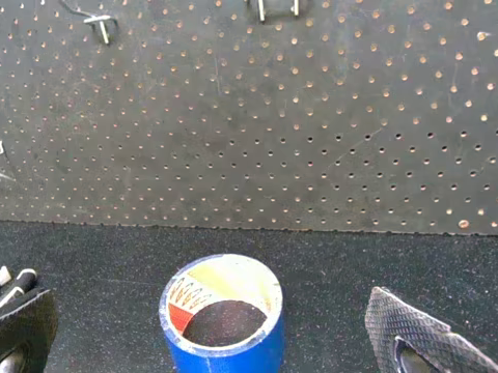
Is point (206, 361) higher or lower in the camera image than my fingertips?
lower
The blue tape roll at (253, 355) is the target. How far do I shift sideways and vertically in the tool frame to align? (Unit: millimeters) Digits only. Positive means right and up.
[+24, -113]
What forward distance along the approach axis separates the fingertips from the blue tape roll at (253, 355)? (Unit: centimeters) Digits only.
6.1
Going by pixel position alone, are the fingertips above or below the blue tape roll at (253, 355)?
above
